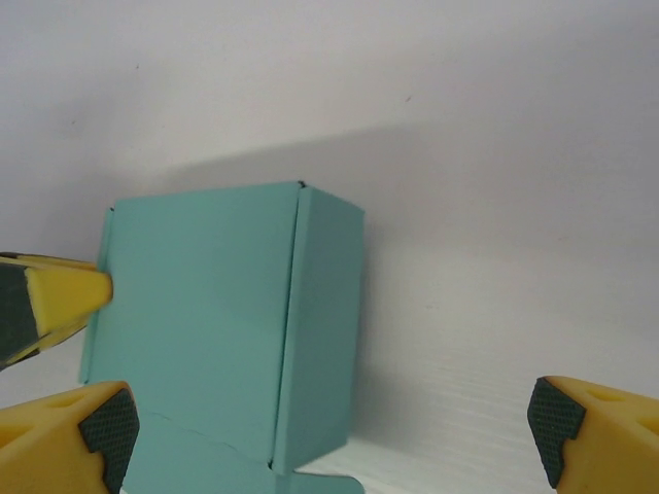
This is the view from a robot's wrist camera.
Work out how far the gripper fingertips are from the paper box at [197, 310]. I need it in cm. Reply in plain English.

The paper box at [197, 310] is 9.8 centimetres away.

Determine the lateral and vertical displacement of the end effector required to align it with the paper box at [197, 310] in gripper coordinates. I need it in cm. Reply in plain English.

Shift 5.9 centimetres left and 2.7 centimetres down.

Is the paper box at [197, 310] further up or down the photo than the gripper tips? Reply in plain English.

The paper box at [197, 310] is further up in the photo.

